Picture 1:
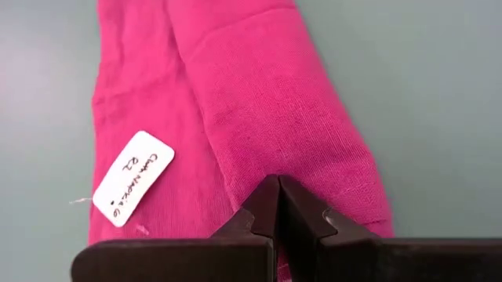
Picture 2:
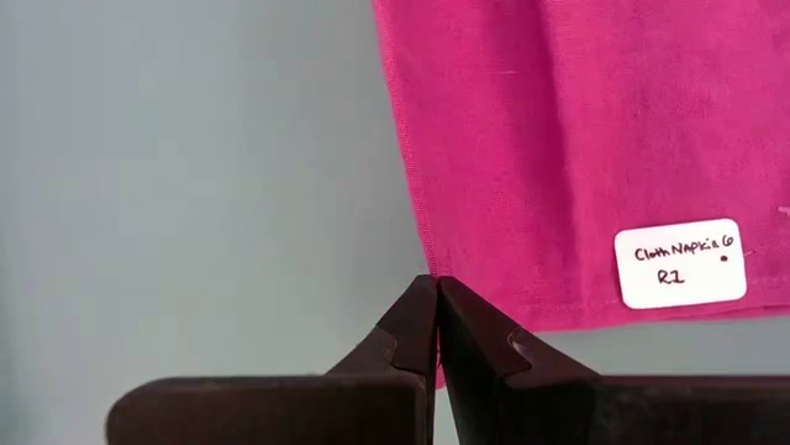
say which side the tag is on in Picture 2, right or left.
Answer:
right
